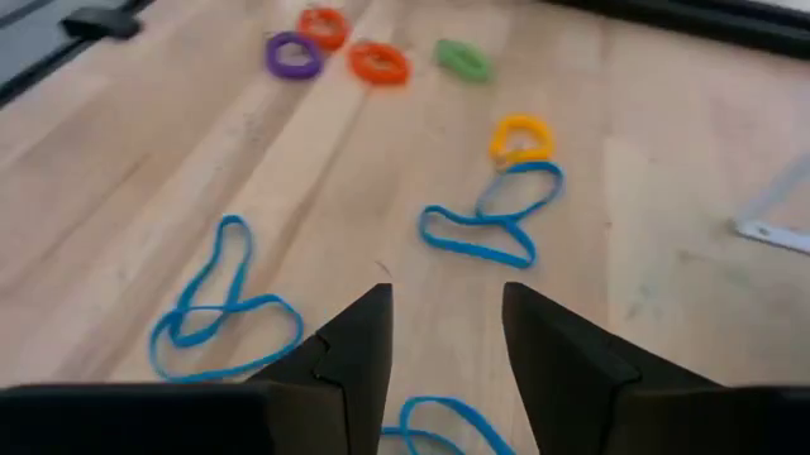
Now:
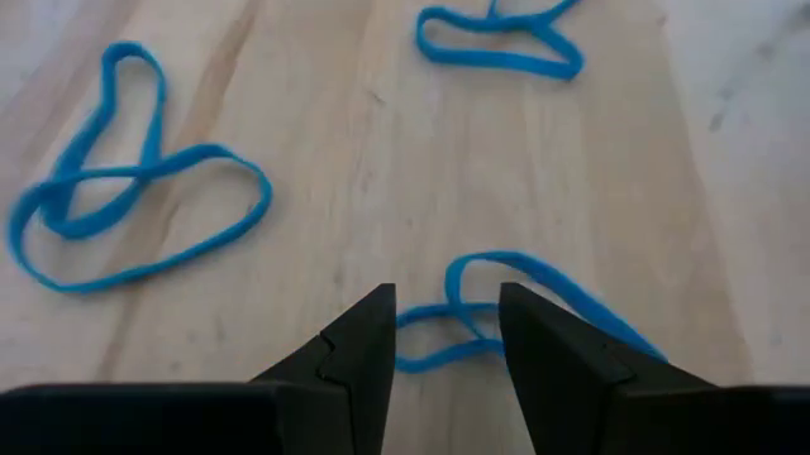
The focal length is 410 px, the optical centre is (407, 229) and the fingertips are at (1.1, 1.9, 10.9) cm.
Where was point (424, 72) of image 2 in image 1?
[420, 251]
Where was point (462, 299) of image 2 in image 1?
[409, 426]
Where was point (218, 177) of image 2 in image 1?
[271, 317]
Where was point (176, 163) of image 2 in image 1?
[246, 305]
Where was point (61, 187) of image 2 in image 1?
[178, 314]
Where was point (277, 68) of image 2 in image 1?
[322, 240]
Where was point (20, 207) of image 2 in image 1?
[158, 327]
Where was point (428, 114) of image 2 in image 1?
[417, 284]
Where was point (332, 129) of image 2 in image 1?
[349, 289]
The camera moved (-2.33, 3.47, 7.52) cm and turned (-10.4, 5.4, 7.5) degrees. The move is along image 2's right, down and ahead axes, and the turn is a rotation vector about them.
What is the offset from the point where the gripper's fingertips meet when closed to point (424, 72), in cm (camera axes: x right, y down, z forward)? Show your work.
Match in image 1: (420, 251)
Lens distortion: small
With the camera's turn undone = (420, 251) rotated by (10.4, -5.4, -7.5) degrees = (379, 177)
Disparity in y = 177 - 72 = 105 px
Pixels from centre = 177 - 229 = -52 px
Depth = (focal length * move down - pixels from centre * move ahead) / disparity = (410 * 3.47 - (-52) * 7.52) / 105 = (1422.7 - (-391.04)) / 105 = 1813.74 / 105 = 17.3 cm
Right of the camera = (x - centre x) * depth / focal length = (424 - 407) * 17.3 / 410 = 0.7 cm
Down from the camera = (y - centre y) * depth / focal length = (72 - 229) * 17.3 / 410 = -6.6 cm
From the fingertips = (right, down, depth) - fingertips = (0.7, -6.6, 17.3) - (1.1, 1.9, 10.9) = (-0.4, -8.5, 6.4) cm
Between the fingers? no
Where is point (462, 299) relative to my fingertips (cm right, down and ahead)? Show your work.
Match in image 1: (409, 426)
Lens distortion: small
With the camera's turn undone = (409, 426) rotated by (10.4, -5.4, -7.5) degrees = (391, 342)
Disparity in x = 391 - 462 = -71 px
Pixels from centre = 391 - 407 = -16 px
Depth = (focal length * move right - pixels from centre * move ahead) / disparity = (410 * (-2.33) - (-16) * 7.52) / (-71) = (-955.3 - (-120.32)) / (-71) = -834.98 / (-71) = 11.8 cm
Right of the camera = (x - centre x) * depth / focal length = (462 - 407) * 11.8 / 410 = 1.6 cm
Down from the camera = (y - centre y) * depth / focal length = (299 - 229) * 11.8 / 410 = 2.0 cm
From the fingertips = (right, down, depth) - fingertips = (1.6, 2.0, 11.8) - (1.1, 1.9, 10.9) = (0.5, 0.1, 0.9) cm
Between the fingers? maybe
